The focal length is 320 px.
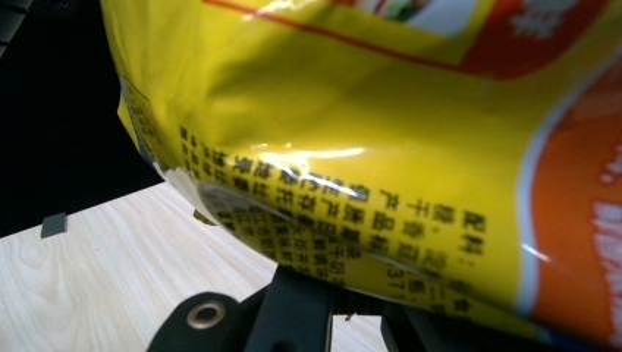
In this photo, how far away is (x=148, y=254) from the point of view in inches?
11.90

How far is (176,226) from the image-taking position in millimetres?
343

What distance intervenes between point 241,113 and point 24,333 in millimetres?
287

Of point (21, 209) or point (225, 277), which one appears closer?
point (225, 277)

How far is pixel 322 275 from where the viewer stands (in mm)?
64

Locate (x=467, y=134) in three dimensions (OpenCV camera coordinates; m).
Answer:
(0.025, -0.007, 0.050)

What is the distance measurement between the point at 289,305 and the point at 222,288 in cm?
21.7

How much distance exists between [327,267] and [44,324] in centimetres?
27.9

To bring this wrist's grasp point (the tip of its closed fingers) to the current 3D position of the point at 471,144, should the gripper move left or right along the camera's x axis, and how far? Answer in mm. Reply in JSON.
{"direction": "right", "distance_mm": 17}

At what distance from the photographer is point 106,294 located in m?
0.259

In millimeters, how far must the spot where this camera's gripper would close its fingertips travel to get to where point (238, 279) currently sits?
185

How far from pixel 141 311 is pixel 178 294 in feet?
0.090

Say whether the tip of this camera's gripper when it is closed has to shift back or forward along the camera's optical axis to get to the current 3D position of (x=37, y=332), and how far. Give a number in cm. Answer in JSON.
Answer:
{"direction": "forward", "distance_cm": 11.6}

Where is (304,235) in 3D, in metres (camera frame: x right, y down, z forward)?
(-0.001, 0.011, 0.060)

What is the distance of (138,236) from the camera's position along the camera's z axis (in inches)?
12.91

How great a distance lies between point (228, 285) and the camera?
0.260 meters

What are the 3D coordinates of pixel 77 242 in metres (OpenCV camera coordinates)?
(-0.240, 0.069, 0.326)

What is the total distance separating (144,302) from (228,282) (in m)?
0.065

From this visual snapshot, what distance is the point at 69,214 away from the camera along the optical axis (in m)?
0.396

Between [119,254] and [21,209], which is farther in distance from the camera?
[21,209]

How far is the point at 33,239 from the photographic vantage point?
1.102 ft

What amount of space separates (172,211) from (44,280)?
12.8cm

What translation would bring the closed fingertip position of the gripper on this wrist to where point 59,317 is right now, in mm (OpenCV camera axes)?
(-198, 100, 126)

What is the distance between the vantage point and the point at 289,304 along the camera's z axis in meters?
0.061

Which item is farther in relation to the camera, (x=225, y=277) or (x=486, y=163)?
(x=225, y=277)

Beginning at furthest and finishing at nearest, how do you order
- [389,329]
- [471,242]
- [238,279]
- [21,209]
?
[21,209] → [238,279] → [389,329] → [471,242]

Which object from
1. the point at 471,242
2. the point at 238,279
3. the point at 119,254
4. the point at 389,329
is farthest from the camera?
the point at 119,254
